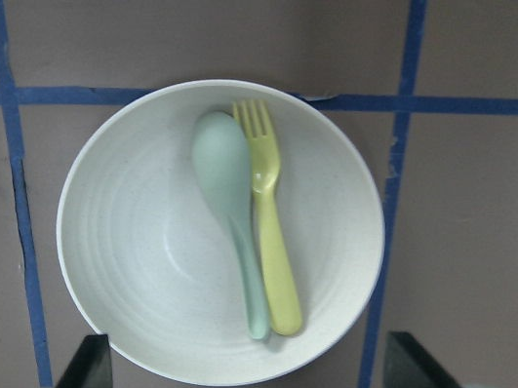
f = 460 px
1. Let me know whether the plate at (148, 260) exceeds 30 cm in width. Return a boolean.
false
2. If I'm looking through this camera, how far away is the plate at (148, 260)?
12.1 in
